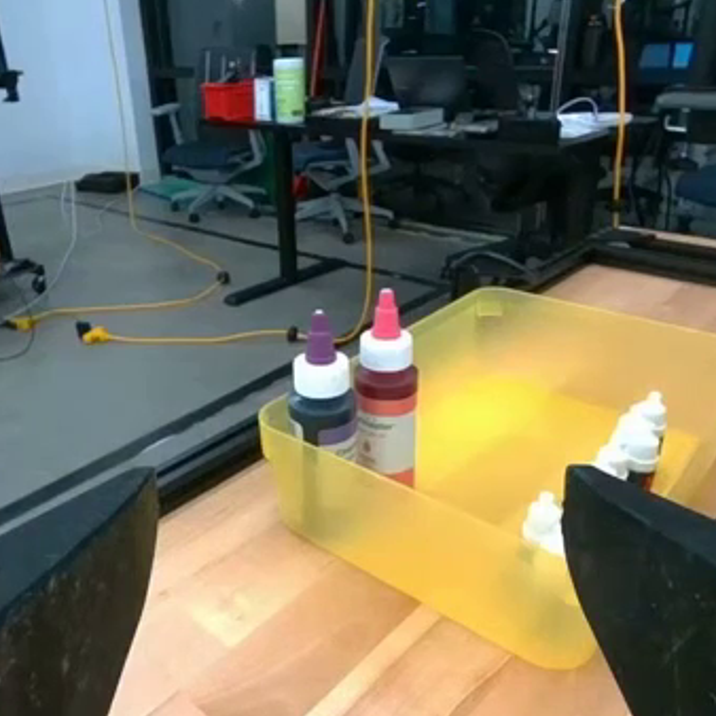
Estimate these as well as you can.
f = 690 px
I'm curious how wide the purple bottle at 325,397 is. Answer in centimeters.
2.8 centimeters

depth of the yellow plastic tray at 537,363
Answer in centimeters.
50.2 centimeters

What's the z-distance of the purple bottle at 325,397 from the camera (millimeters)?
336 millimeters

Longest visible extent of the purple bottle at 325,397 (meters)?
0.068 meters

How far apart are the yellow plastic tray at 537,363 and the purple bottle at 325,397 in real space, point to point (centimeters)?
23.3 centimeters

